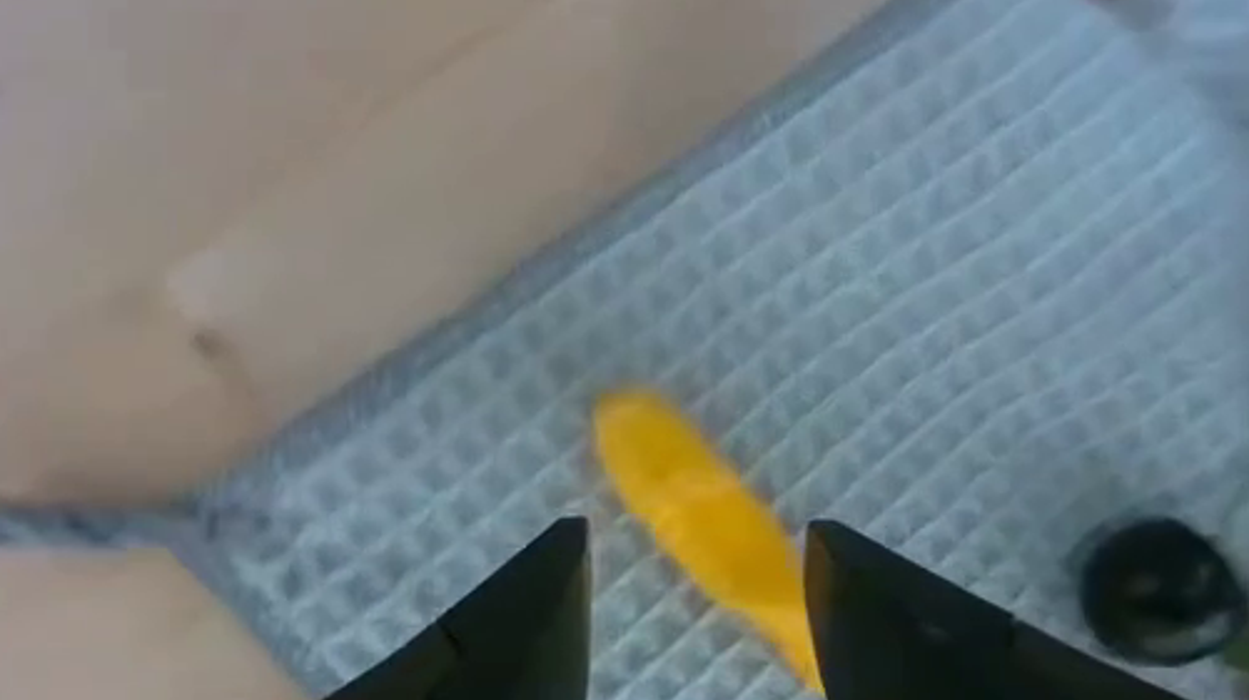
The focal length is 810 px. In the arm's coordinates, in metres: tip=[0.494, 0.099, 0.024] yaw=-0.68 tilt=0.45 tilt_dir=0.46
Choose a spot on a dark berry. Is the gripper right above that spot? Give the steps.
Dark berry: at (1158, 584)
Spot straight below the gripper: (687, 541)
Error right in the picture ≈ 0.081 m
Error up in the picture ≈ -0.008 m
Picture right, in the arm's axes = (cos(yaw), sin(yaw)) = (cos(-0.68), sin(-0.68)) = (0.778, -0.629)
Picture up, in the arm's axes = (-sin(yaw), cos(yaw)) = (0.629, 0.778)
Move = error right × picture right + error up × picture up = 0.081 × (0.778, -0.629) + (-0.008) × (0.629, 0.778) = (0.058, -0.057) m
Target = tip + move = (0.494, 0.099) + (0.058, -0.057) = (0.552, 0.042) m
Length of the move = √(0.058² + (-0.057)²) = 0.081 m
Lined up (within 0.02 m)? 0.081 ≥ 0.02, so no
